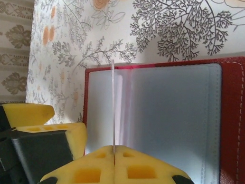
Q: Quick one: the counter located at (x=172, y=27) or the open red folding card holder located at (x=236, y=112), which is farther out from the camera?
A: The counter sits farther back.
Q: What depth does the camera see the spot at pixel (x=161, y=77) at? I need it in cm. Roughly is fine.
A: Looks like 13 cm.
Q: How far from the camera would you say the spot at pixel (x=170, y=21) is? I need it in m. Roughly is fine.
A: Roughly 0.12 m from the viewpoint.
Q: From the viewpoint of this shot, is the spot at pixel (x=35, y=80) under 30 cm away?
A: no
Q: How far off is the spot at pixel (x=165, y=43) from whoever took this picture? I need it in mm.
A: Somewhere near 127 mm.
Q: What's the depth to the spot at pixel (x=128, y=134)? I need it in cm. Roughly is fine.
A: Its depth is about 15 cm.
